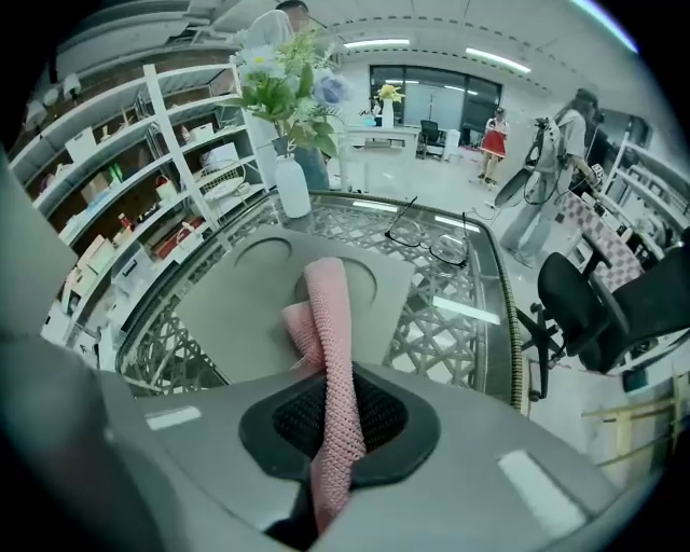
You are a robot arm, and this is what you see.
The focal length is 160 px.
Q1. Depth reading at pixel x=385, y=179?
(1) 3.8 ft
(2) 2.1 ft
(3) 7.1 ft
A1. 3

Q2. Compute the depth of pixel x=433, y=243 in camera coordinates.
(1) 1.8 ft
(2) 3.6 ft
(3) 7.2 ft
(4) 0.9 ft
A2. 4

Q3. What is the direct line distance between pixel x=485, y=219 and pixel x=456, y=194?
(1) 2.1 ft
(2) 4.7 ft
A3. 1

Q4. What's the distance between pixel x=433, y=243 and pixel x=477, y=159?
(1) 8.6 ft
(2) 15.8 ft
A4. 2

